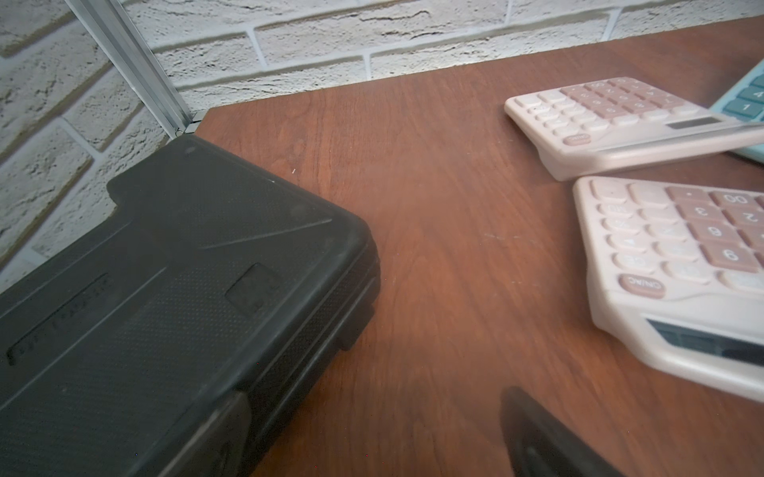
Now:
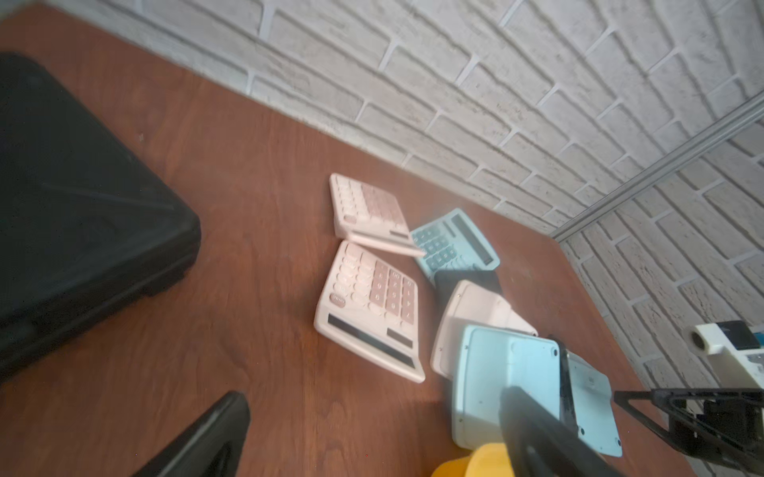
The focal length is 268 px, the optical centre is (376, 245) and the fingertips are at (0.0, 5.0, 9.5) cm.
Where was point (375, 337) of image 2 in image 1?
out of view
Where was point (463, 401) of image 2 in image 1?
out of view
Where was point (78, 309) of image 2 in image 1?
[276, 388]
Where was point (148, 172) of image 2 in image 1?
[296, 187]
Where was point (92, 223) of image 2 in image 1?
[253, 274]
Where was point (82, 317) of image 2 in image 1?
[287, 395]
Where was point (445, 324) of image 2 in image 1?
out of view
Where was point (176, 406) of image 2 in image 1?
out of view
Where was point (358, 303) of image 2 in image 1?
[693, 281]
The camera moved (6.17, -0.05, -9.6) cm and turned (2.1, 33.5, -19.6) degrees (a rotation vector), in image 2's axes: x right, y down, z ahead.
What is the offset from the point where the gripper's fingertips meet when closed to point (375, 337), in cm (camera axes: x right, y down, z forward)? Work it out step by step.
Same point in image 1: out of view, so can't triangulate
Depth ≈ 26.9 cm
Right of the camera ≈ -0.1 cm
Down from the camera ≈ 8.6 cm
From the fingertips = (right, down, depth) − fingertips = (-0.1, 8.6, 26.9) − (0.0, 5.0, 9.5) = (-0.1, 3.6, 17.4) cm
Is that point where the fingertips would close? no
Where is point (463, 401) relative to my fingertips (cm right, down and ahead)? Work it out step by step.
Same point in image 1: out of view, so can't triangulate
Depth ≈ 28.8 cm
Right of the camera ≈ 9.4 cm
Down from the camera ≈ 15.6 cm
From the fingertips = (right, down, depth) − fingertips = (9.4, 15.6, 28.8) − (0.0, 5.0, 9.5) = (9.4, 10.6, 19.3) cm
Is that point where the fingertips would close? no
